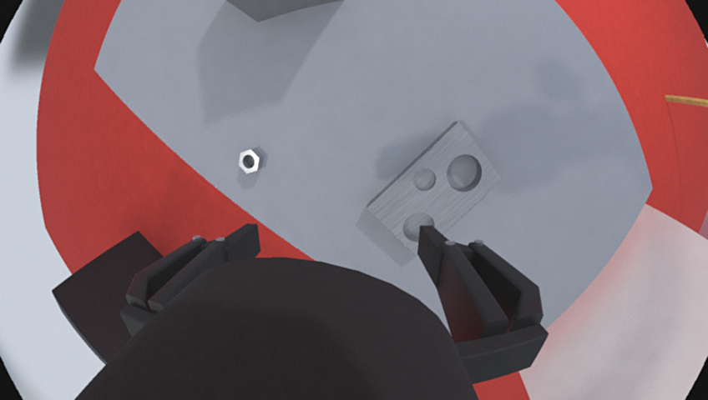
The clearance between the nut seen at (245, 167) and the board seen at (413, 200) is 133mm.
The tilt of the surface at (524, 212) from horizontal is 0 degrees.
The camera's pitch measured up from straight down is 19 degrees.
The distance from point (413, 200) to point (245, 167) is 196mm.
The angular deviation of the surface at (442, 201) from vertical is 90 degrees.
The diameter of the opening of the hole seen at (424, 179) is 25mm.
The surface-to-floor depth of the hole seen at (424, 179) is 7mm.
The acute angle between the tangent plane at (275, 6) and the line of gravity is 0 degrees.
